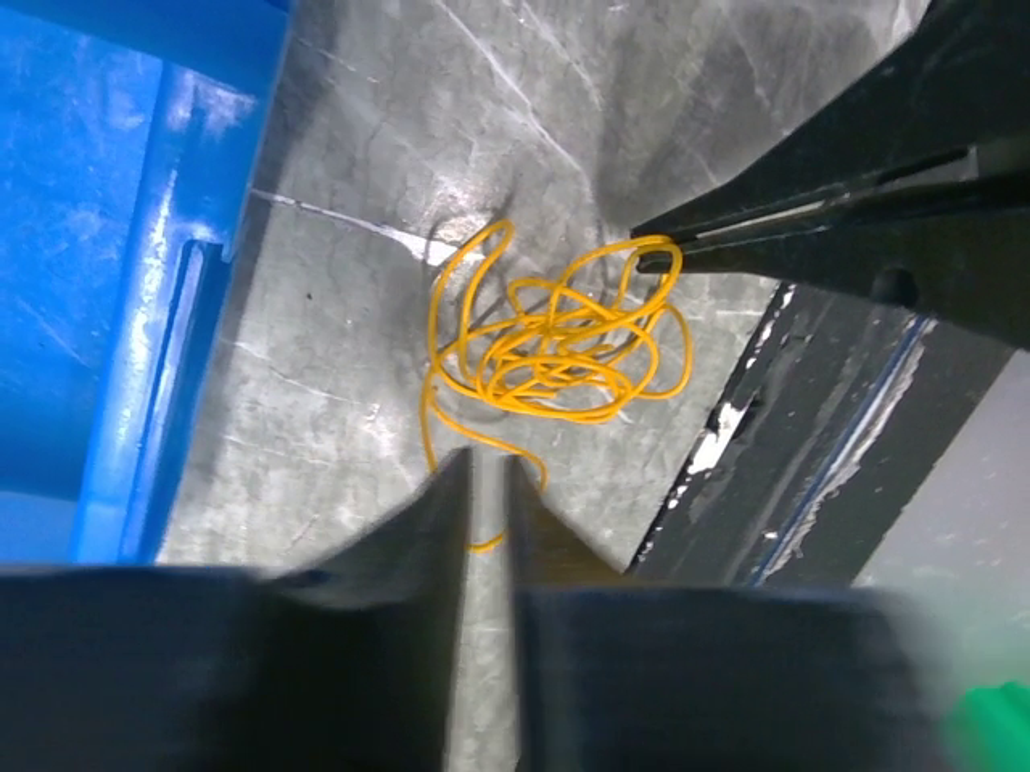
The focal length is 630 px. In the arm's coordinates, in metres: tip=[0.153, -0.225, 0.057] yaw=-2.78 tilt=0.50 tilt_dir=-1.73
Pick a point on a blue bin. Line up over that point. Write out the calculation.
Blue bin: pixel (134, 100)
Spot straight below the gripper: (452, 379)
Gap right in the image ≈ -0.070 m
Gap up in the image ≈ 0.078 m
Image right, in the arm's axes = (cos(yaw), sin(yaw)) = (cos(-2.78), sin(-2.78)) = (-0.935, -0.354)
Image up, in the arm's axes = (-sin(yaw), cos(yaw)) = (0.354, -0.935)
Move = gap right × image right + gap up × image up = -0.070 × (-0.935, -0.354) + 0.078 × (0.354, -0.935) = (0.093, -0.048) m
Target = tip + move = (0.153, -0.225) + (0.093, -0.048) = (0.246, -0.273) m
Length of the move = √(0.093² + (-0.048)²) = 0.105 m
Lined up to begin with (within 0.02 m)? 0.105 ≥ 0.02, so no
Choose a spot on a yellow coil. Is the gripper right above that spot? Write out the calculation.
Yellow coil: pixel (541, 354)
Spot straight below the gripper: (452, 379)
Gap right in the image ≈ 0.025 m
Gap up in the image ≈ 0.009 m
Image right, in the arm's axes = (cos(yaw), sin(yaw)) = (cos(-2.78), sin(-2.78)) = (-0.935, -0.354)
Image up, in the arm's axes = (-sin(yaw), cos(yaw)) = (0.354, -0.935)
Move = gap right × image right + gap up × image up = 0.025 × (-0.935, -0.354) + 0.009 × (0.354, -0.935) = (-0.020, -0.017) m
Target = tip + move = (0.153, -0.225) + (-0.020, -0.017) = (0.133, -0.242) m
Length of the move = √((-0.020)² + (-0.017)²) = 0.026 m
Lined up (within 0.02 m)? 0.026 ≥ 0.02, so no
